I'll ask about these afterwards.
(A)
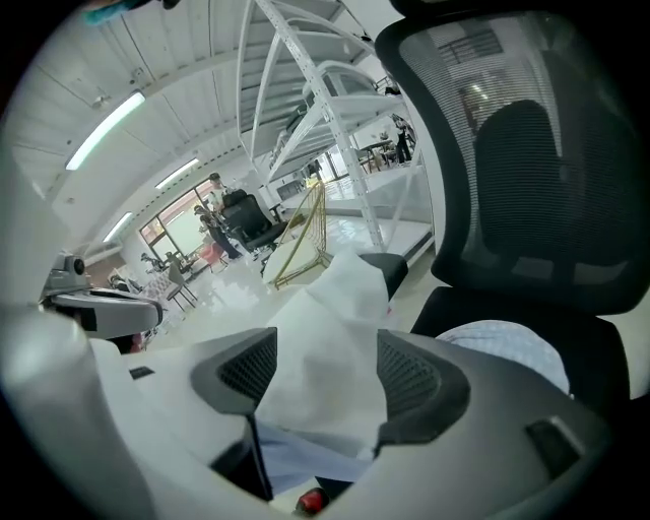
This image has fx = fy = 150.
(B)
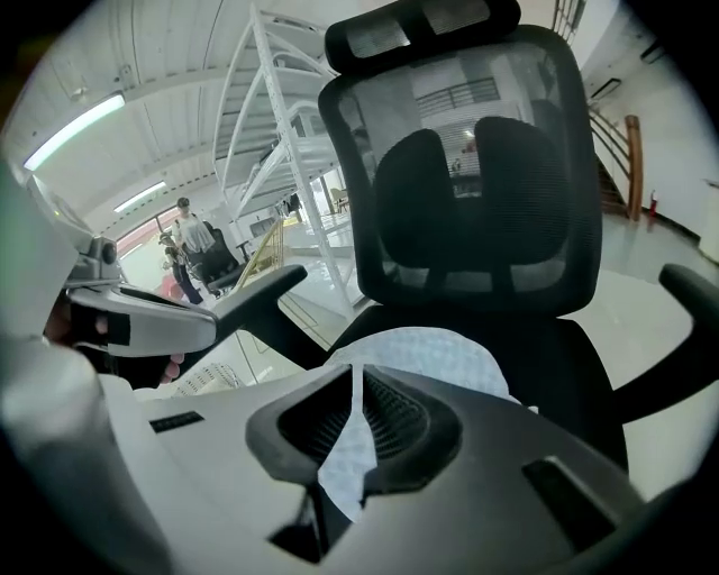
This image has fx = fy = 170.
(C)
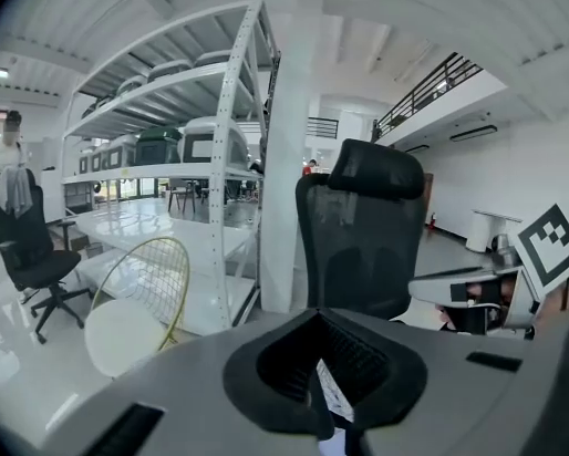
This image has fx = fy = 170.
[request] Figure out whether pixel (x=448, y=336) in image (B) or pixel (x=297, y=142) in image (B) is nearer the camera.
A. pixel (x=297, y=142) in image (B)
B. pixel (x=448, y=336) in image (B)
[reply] B
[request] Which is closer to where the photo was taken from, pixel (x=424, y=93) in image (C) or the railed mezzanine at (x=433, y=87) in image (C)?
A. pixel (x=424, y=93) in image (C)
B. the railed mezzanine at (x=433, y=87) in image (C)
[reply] B
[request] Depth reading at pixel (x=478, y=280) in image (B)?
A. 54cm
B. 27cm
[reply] B
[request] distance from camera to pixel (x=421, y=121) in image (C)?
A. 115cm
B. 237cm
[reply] B
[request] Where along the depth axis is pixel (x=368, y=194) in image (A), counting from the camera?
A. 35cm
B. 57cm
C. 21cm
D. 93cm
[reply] B
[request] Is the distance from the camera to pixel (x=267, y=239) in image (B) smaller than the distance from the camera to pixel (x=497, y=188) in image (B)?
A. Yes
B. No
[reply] B
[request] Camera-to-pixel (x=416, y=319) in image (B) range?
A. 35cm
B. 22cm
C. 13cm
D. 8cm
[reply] A
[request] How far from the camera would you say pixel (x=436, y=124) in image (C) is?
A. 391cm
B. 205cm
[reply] B
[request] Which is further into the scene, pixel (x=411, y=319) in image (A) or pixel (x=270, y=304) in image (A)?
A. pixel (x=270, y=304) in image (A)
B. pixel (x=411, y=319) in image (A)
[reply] A
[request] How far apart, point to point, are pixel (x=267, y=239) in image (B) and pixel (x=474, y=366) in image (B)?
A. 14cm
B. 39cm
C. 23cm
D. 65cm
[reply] D
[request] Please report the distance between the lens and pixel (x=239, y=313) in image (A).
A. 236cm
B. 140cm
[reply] B
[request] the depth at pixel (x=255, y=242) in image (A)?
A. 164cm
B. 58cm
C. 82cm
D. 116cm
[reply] A
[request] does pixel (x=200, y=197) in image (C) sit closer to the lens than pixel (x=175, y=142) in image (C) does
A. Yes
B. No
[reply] B
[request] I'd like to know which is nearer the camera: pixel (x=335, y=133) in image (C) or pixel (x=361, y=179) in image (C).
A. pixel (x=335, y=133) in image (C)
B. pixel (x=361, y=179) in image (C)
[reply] B
